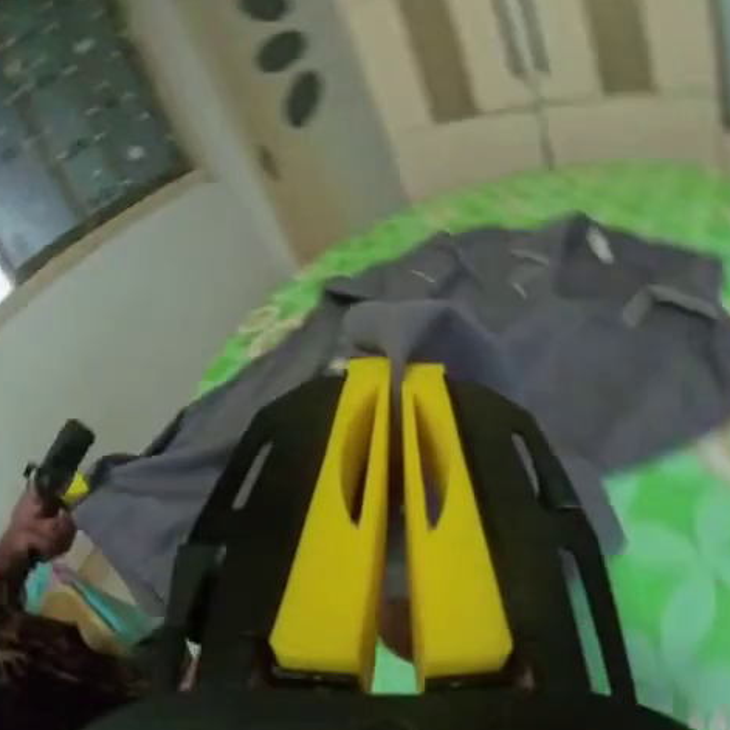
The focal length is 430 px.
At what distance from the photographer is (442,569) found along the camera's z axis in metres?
0.068

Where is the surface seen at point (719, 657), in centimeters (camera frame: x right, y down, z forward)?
(22.5, 18.0, 17.4)

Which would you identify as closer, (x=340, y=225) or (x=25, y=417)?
(x=25, y=417)

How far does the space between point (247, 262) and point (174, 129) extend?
3.053 ft

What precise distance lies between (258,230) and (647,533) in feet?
9.097

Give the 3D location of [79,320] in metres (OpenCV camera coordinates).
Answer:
(-1.372, -0.249, 1.862)

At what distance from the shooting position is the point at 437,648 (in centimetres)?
5.6

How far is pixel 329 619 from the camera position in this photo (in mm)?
61

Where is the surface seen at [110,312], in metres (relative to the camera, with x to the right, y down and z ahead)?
(-1.269, -0.289, 1.985)

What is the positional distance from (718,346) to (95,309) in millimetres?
2317

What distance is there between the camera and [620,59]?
35.40 inches

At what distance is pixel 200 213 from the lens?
7.862 ft

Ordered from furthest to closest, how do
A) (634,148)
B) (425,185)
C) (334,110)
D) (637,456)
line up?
(334,110)
(425,185)
(634,148)
(637,456)

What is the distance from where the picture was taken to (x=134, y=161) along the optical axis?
2.092 m

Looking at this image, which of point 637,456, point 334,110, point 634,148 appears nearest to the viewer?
point 637,456

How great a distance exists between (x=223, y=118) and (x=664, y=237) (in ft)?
8.420

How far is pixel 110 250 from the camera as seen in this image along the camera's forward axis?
78.57 inches

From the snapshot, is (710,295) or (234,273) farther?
(234,273)

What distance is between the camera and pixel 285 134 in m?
2.311

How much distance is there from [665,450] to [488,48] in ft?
4.037

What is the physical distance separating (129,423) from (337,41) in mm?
2139

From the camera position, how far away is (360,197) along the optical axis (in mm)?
2352

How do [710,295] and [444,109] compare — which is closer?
[710,295]
